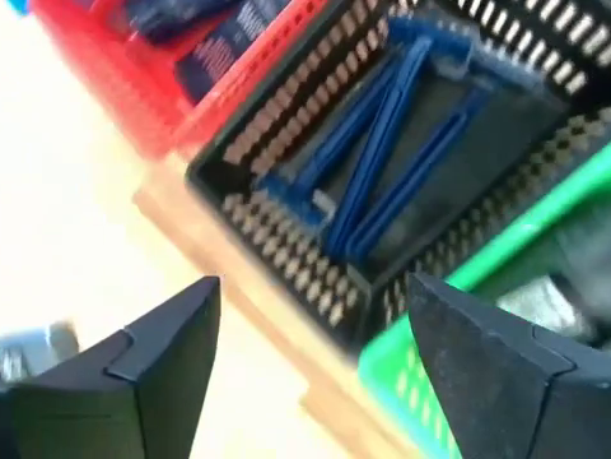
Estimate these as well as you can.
The camera is separated from the black basket seen at (427, 153) by 19.8 centimetres.
Behind the surface at (570, 43), at a greater camera distance, sits the surface at (351, 97), by 4.7 centimetres.
Measured point to point, the surface at (570, 43) and the black basket seen at (427, 153) are 6.7 centimetres apart.
Seen from the camera, the surface at (399, 288) lies at a depth of 19.1 centimetres.
The 3D distance between the surface at (399, 288) and the surface at (10, 262) comes to 26.6 centimetres.
When the surface at (10, 262) and the surface at (203, 139) are compared by distance to the camera, the closer is the surface at (203, 139).
